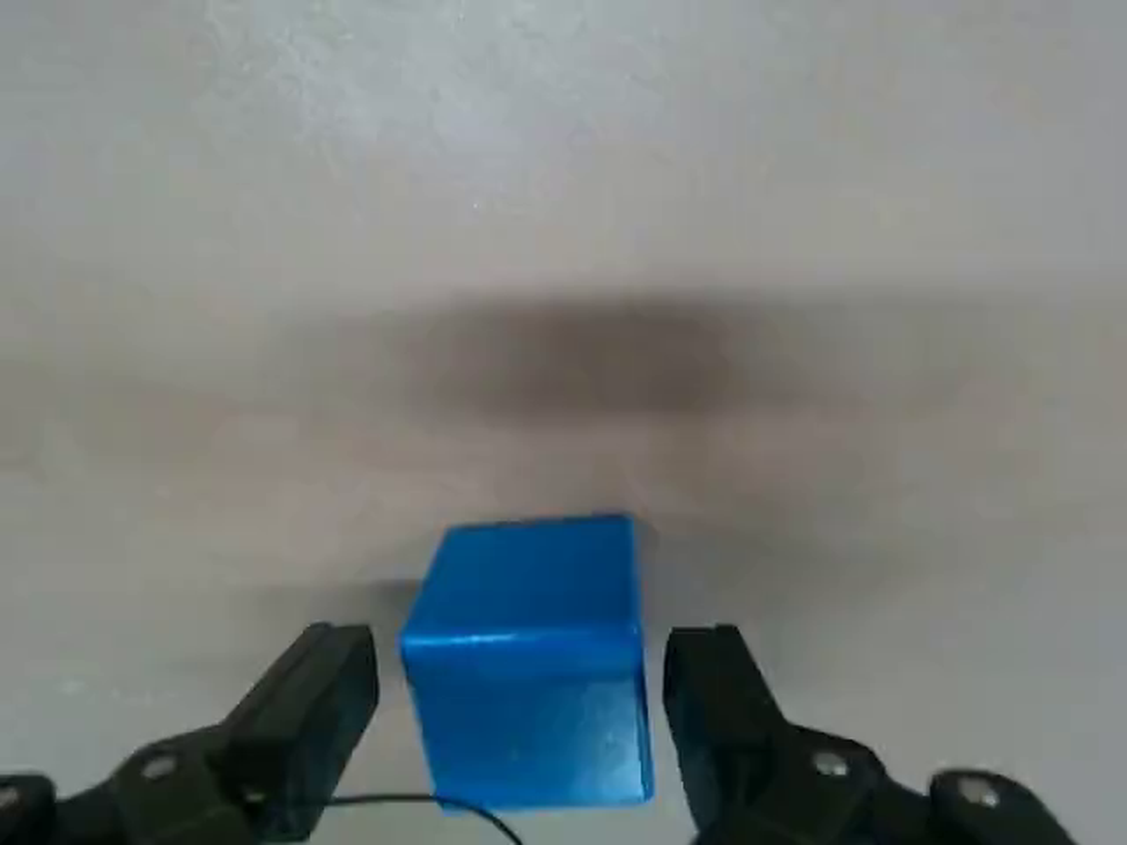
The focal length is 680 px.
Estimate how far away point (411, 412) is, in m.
0.17
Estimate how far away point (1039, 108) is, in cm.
14.2
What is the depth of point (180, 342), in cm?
16.7
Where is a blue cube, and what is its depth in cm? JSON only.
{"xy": [522, 650], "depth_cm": 13.3}
